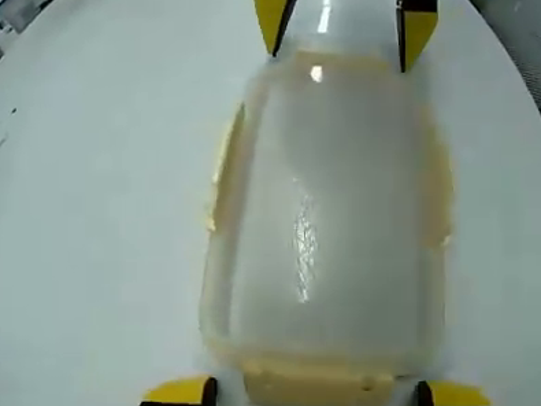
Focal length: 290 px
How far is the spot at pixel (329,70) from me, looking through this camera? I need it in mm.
It's roughly 182 mm from the lens.

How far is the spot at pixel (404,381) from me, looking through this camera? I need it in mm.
It's roughly 102 mm from the lens.

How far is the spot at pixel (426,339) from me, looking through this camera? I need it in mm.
It's roughly 108 mm from the lens.

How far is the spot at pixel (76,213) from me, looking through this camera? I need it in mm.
It's roughly 171 mm from the lens.

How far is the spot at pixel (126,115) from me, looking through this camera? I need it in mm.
It's roughly 198 mm from the lens.

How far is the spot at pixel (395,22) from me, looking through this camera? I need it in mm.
It's roughly 205 mm from the lens.

